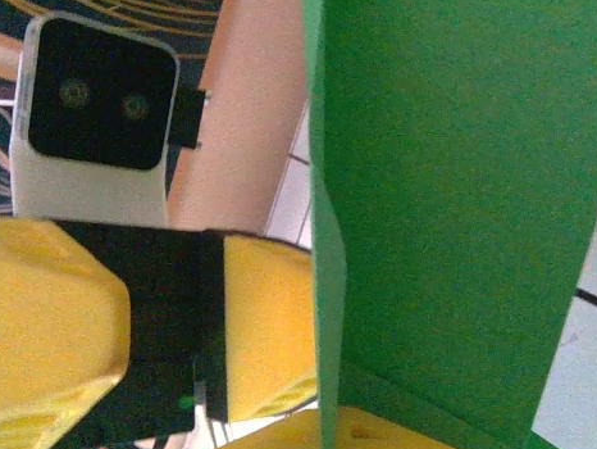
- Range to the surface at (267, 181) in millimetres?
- 656 mm.
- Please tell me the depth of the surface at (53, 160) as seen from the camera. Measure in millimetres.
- 158 mm.
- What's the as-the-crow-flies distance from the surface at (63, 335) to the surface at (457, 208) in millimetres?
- 67 mm.
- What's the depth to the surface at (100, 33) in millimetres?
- 157 mm.
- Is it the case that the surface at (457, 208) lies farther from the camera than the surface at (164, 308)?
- No.
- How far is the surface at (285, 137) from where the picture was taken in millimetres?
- 627 mm.
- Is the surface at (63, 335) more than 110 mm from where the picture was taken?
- No.
